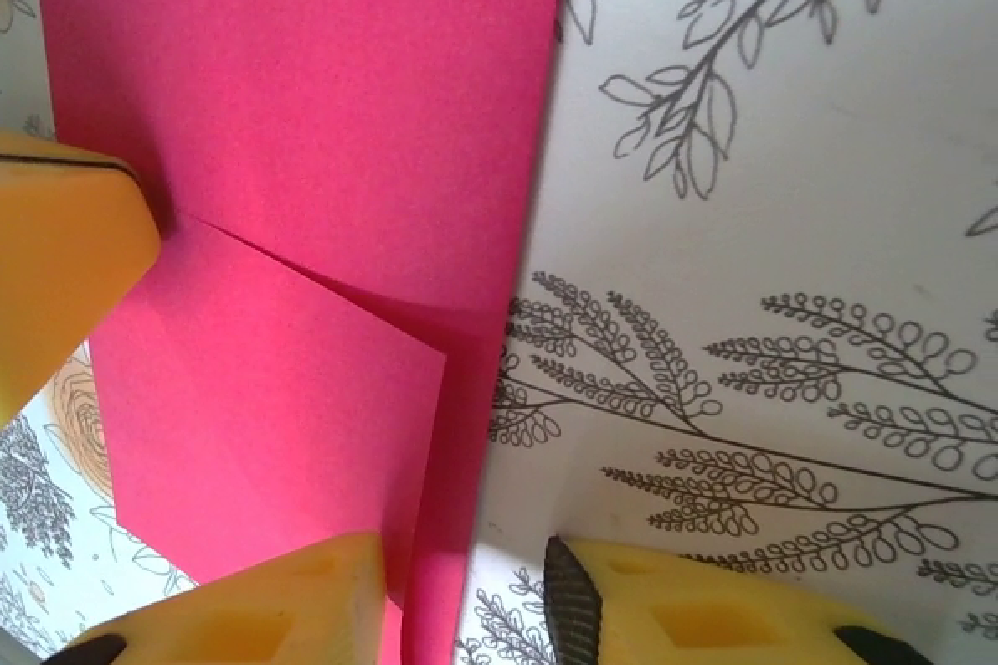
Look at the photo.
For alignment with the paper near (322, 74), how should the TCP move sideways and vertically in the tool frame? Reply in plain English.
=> Aiming the tool tip at the paper near (322, 74) without moving forward requires 2.0 cm left and 6.3 cm up.
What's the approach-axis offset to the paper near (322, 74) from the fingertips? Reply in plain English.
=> The forward offset of the paper near (322, 74) from the gripper's fingertips along the gripper's pointing direction is 2.1 cm.
